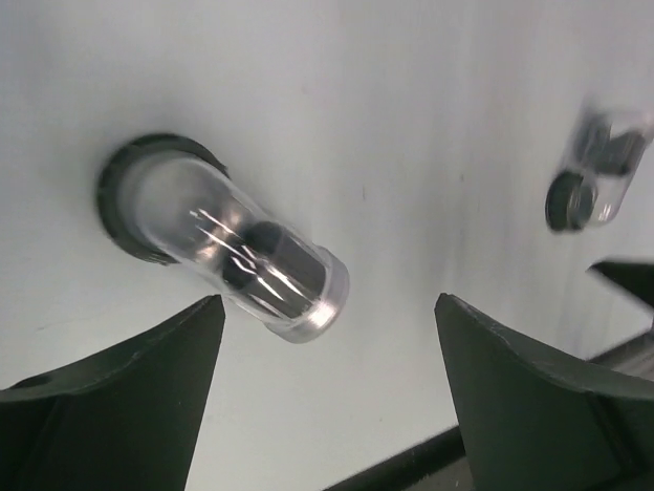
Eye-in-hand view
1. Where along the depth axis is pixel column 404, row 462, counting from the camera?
Approx. 37.1 cm.
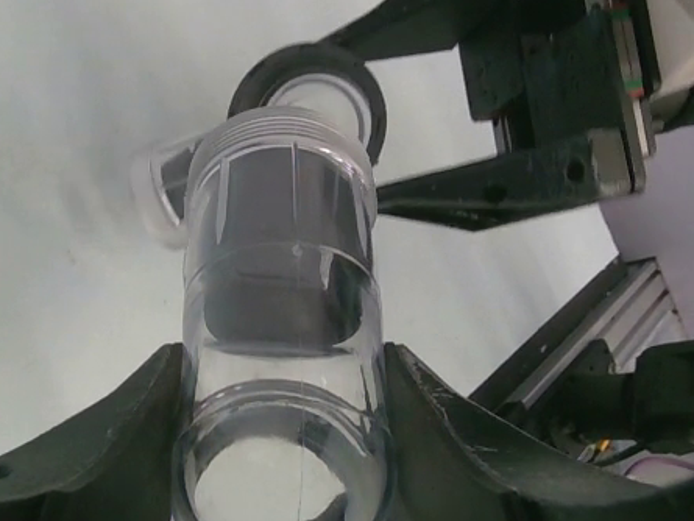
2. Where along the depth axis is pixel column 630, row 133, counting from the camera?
Approx. 19.4 cm.
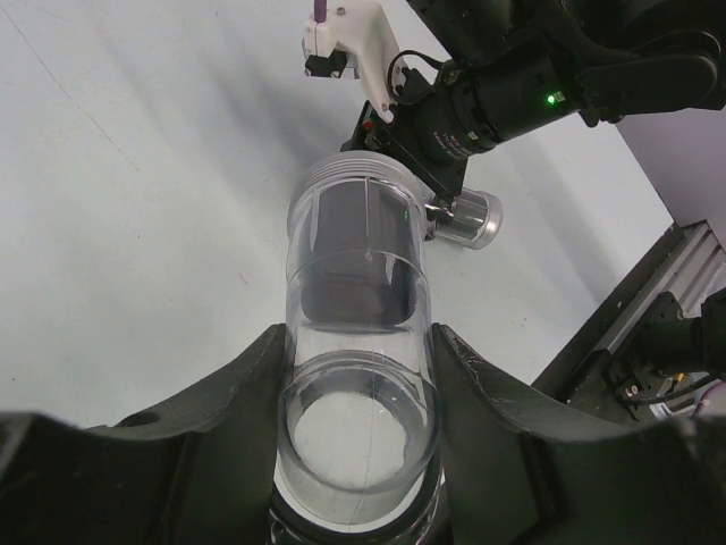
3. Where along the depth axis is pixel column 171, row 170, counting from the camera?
Approx. 34.2 cm.
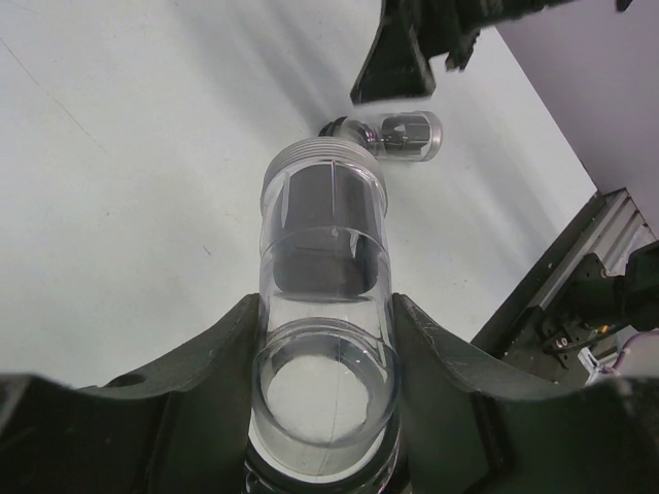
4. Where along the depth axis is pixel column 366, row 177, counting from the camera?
Approx. 16.7 cm.
